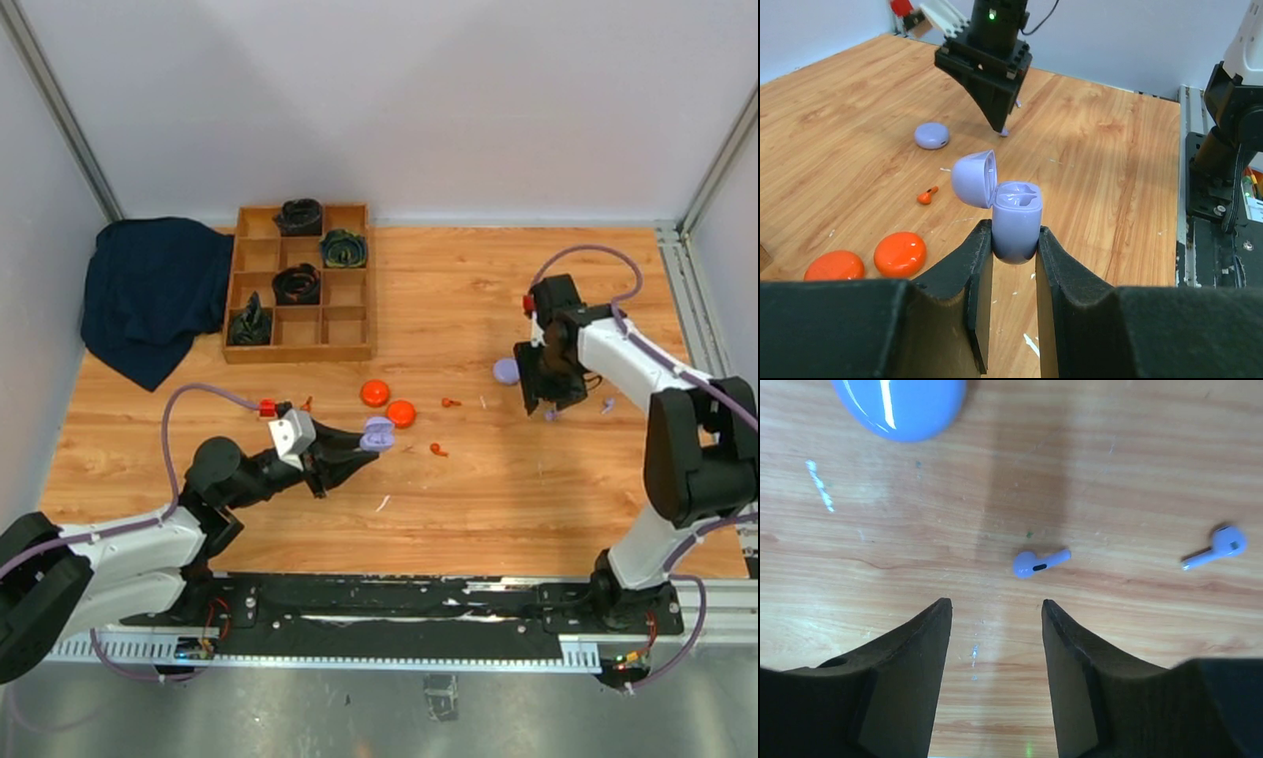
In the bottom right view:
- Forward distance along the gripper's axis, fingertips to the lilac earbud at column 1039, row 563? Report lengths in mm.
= 32
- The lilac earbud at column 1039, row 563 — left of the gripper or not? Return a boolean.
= false
